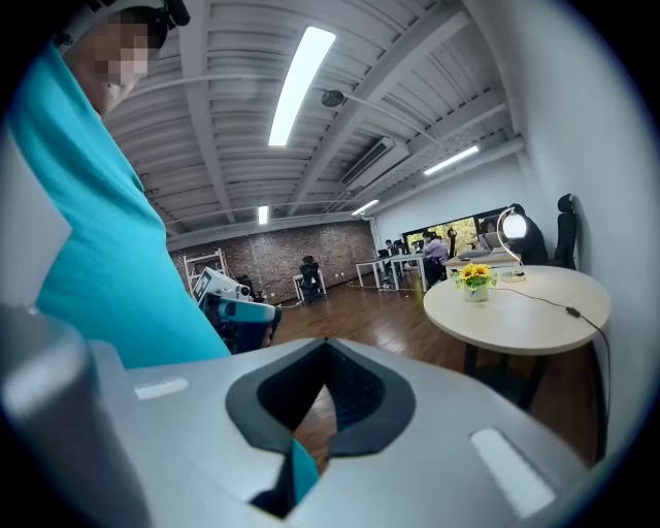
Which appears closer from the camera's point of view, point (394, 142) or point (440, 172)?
point (394, 142)

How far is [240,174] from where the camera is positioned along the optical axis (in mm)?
2660

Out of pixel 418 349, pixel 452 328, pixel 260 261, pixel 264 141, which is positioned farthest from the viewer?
pixel 260 261

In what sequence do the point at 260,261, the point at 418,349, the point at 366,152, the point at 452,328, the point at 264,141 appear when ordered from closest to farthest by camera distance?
the point at 452,328 < the point at 418,349 < the point at 264,141 < the point at 366,152 < the point at 260,261

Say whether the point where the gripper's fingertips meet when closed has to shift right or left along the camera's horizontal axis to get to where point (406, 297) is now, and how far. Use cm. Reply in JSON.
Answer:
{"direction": "right", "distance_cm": 154.2}

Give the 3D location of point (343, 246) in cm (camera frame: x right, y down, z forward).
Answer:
(50.0, -45.7, 533.8)

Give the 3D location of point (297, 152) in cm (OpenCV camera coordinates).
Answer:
(-60.5, -205.2, 257.2)

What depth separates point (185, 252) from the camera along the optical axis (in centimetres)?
350.8

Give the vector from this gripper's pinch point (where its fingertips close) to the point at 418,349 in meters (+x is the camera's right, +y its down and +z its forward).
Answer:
(0.995, 0.939, 1.349)

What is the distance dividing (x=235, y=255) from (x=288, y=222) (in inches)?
73.86

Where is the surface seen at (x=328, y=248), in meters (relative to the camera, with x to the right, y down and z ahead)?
(-0.034, -0.407, 5.165)

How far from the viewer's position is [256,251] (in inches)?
170.48

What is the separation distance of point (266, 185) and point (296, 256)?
225.7cm

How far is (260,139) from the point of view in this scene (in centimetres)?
202.8

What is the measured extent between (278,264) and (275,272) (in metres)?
0.27

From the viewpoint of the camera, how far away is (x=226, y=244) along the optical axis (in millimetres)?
4014

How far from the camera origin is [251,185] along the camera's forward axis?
3.11 meters

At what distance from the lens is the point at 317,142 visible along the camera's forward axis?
2465mm

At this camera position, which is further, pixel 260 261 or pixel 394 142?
pixel 260 261

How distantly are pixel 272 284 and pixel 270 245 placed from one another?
114.7 centimetres

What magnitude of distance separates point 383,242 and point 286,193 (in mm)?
3615

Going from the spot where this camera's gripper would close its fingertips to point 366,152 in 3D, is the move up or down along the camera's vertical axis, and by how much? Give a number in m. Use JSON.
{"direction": "up", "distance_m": 2.467}

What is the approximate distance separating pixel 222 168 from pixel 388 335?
3889 millimetres

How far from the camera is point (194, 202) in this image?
287.6 cm

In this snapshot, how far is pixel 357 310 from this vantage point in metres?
2.85

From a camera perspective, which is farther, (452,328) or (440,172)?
(440,172)

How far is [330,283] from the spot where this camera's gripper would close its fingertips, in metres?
5.00
